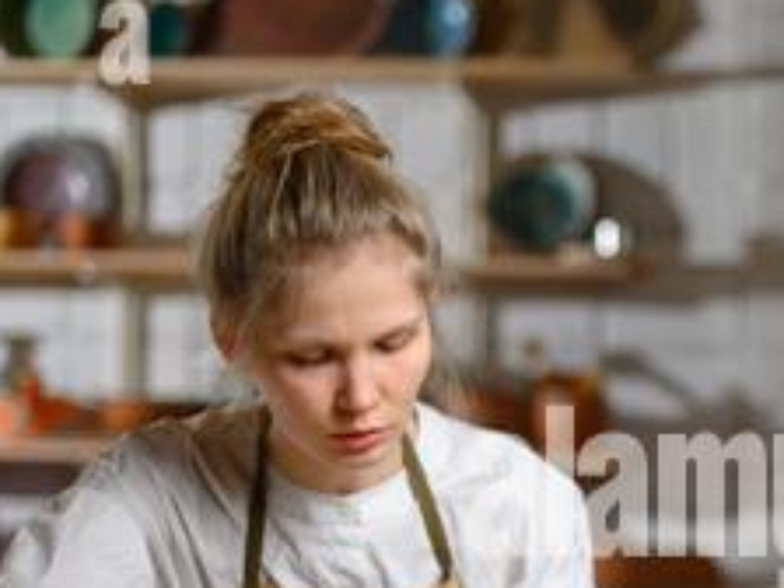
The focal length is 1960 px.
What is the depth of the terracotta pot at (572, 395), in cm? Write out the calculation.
Opposite edges: (574, 370), (575, 449)
True span ≈ 16.3 cm
Apparent span = √((575 - 574)² + (449 - 370)²) = 79 px
Depth = focal length × true span / apparent span = 1960 × 16.3 / 79 = 404.4 cm
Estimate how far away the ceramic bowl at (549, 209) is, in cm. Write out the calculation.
Opposite edges: (487, 202), (598, 202)
True span ≈ 24.1 cm
Apparent span = 598 - 487 = 111 px
Depth = focal length × true span / apparent span = 1960 × 24.1 / 111 = 425.5 cm
